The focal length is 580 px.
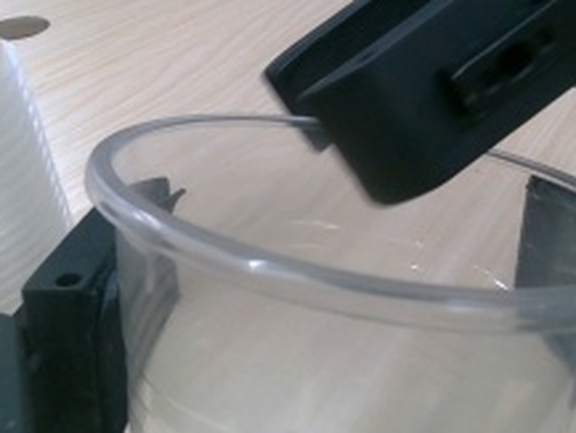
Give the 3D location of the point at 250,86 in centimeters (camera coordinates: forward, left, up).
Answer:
(35.0, 2.3, 8.0)

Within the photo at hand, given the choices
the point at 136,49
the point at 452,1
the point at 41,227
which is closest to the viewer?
the point at 452,1

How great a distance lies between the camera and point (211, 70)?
36.9cm

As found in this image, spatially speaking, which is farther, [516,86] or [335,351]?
[516,86]

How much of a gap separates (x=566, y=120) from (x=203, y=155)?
0.265m

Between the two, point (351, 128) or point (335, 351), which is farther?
point (351, 128)

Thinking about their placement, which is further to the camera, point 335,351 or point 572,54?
point 572,54

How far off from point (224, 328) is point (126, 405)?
0.090 ft

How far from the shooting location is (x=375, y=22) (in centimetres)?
12.9

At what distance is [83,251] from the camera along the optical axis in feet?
0.259

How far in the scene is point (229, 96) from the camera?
13.42 inches

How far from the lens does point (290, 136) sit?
124mm

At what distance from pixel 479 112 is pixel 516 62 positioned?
0.033 ft

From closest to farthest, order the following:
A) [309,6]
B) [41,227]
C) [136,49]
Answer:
1. [41,227]
2. [136,49]
3. [309,6]

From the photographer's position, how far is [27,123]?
0.579 feet

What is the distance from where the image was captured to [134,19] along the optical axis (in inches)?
17.26

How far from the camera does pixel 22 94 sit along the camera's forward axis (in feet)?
0.574

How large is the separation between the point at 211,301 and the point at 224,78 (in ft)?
1.032

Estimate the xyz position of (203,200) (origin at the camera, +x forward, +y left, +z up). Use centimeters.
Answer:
(11.7, 1.7, 0.3)

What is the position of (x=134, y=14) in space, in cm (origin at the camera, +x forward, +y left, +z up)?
(44.9, 12.2, 16.0)

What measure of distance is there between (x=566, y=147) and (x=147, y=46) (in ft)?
0.912

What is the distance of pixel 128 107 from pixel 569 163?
0.241m

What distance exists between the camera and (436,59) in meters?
0.086
